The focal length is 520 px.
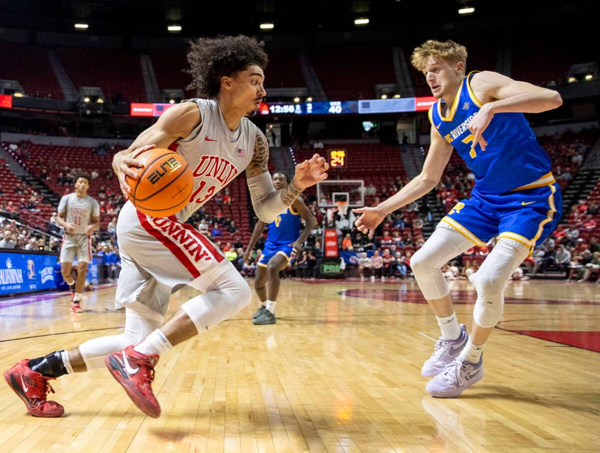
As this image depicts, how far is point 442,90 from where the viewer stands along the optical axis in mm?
3328

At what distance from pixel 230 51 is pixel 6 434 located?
209cm

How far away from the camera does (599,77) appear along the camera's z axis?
24750 millimetres

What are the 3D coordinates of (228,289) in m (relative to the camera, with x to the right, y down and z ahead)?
(-0.33, 0.29, 2.44)

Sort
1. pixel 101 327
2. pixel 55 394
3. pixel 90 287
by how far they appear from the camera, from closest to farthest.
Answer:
pixel 55 394, pixel 101 327, pixel 90 287

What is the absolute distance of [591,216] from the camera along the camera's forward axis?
19.9m

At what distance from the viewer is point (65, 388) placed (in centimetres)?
309

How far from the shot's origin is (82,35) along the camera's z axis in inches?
1224

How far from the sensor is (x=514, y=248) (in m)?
2.89

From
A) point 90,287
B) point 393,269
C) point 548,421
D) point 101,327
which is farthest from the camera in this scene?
point 393,269

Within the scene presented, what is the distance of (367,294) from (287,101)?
784 inches

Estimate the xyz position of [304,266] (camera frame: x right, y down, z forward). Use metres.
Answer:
(0.15, 1.46, 18.86)

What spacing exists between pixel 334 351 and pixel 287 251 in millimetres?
2610

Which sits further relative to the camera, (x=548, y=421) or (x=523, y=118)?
(x=523, y=118)

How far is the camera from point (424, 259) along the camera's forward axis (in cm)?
327

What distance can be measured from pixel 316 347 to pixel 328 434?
7.70ft

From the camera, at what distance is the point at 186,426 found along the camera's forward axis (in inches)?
94.0

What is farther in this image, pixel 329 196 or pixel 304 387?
pixel 329 196

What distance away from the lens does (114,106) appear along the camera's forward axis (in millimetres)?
27250

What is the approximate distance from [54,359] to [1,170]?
25.2 meters

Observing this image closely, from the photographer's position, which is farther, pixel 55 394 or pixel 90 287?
pixel 90 287

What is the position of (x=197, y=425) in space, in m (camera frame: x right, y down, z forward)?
(-0.47, 0.92, 2.40)

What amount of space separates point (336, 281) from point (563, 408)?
46.7ft
